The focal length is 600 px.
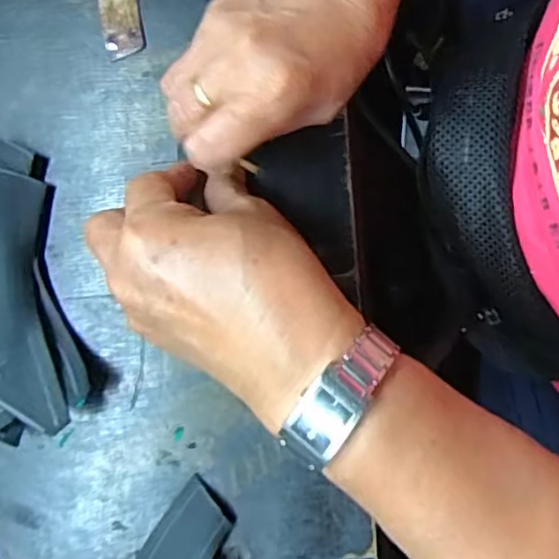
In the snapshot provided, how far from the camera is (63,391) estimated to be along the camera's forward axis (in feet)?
1.105

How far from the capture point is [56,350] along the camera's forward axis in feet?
1.121

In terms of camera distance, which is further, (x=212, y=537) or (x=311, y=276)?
(x=212, y=537)

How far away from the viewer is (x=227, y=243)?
0.251 meters

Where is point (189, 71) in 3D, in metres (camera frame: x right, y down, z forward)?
(-0.041, -0.097, 0.272)

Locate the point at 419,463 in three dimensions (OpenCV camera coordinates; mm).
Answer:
(53, 62, 234)

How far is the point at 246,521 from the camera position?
33.4 cm

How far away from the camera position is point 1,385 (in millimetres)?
336

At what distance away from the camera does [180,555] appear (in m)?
0.335

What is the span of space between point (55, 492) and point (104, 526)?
0.029 metres

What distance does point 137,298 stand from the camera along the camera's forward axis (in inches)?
10.35

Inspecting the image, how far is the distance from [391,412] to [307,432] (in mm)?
31

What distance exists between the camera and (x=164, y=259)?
25.4 cm

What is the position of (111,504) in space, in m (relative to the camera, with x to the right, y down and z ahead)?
(-0.073, 0.098, 0.347)

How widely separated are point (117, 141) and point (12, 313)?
0.318ft

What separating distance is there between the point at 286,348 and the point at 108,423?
0.461 feet

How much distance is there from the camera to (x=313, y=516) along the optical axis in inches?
12.85

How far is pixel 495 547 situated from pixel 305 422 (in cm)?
8.0

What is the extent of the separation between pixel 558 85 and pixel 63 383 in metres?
0.273
